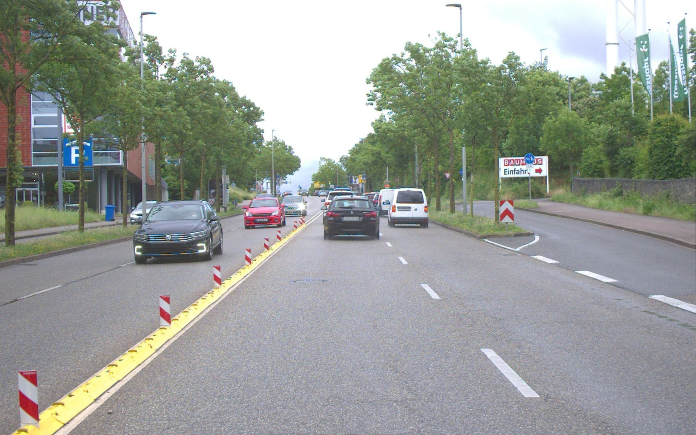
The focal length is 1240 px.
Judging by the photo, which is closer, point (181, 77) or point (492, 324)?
point (492, 324)

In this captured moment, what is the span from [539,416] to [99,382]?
366 centimetres

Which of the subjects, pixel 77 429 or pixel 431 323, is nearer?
pixel 77 429

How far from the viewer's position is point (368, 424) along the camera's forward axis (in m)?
8.44

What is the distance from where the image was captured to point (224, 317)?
15740 mm

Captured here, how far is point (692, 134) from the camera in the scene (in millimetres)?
58185

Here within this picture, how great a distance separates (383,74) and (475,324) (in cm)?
6099

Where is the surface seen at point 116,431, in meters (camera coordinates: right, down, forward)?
(-1.50, 1.42, 8.14)

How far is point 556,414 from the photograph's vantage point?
8839 mm

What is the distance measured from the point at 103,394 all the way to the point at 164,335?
4351 millimetres

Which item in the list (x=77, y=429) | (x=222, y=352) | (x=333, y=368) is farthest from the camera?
(x=222, y=352)

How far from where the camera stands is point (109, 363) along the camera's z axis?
11486mm

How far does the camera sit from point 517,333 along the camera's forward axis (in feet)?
46.1

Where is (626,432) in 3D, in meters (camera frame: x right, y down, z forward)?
(1.86, 1.45, 8.23)

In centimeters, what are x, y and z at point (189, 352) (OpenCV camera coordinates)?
(-155, 137, 1231)

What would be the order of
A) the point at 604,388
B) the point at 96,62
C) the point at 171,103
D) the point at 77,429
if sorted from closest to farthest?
the point at 77,429 < the point at 604,388 < the point at 96,62 < the point at 171,103

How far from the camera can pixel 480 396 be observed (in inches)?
376

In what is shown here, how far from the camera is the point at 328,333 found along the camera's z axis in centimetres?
1395

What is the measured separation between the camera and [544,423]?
8.47 metres

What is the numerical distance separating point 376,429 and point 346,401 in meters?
1.01

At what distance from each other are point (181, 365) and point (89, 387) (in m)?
1.43

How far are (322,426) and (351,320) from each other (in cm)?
703

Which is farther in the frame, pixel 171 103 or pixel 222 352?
pixel 171 103
